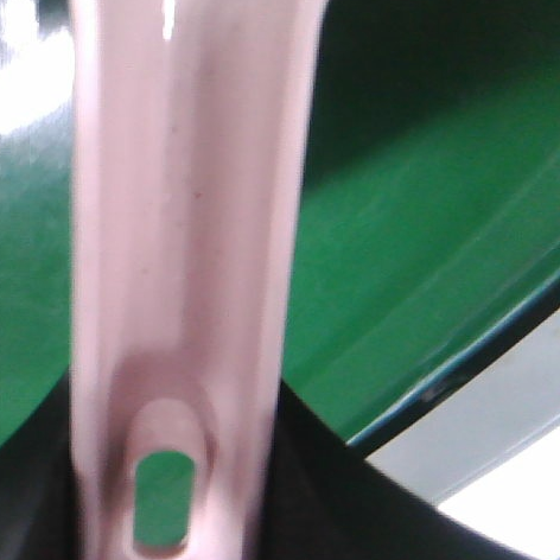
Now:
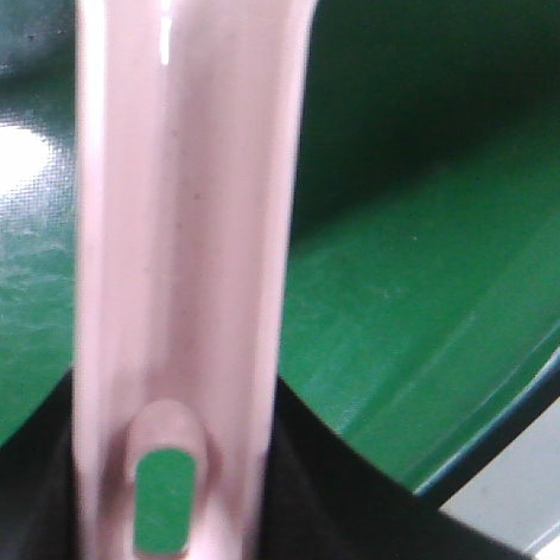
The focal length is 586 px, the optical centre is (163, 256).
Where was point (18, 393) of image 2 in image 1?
[56, 218]
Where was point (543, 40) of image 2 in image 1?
out of view
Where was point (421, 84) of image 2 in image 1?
out of view
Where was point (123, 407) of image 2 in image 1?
moved
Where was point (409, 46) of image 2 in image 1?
out of view
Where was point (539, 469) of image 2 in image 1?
out of view
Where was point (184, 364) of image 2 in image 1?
moved
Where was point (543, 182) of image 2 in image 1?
out of view
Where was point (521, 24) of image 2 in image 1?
out of view
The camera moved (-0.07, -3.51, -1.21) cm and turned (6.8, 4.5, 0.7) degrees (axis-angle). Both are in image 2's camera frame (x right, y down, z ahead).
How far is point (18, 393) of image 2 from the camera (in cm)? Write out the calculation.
Same point in image 1: (56, 218)
Lens distortion: small
Without the rotation = (56, 218) rotated by (-6.8, -4.5, -0.7) degrees = (8, 289)
Shift in y = 289 - 393 = -104 px
Pixels from centre = 289 - 256 = 33 px
Depth = (focal length * move down - pixels from centre * move ahead) / shift = (586 * (-3.51) - 33 * (-1.21)) / (-104) = (-2056.86 - (-39.93)) / (-104) = -2016.93 / (-104) = 19.4 cm
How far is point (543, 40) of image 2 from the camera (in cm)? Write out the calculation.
Same point in image 1: out of view, so can't triangulate
Estimated depth: about 15.0 cm
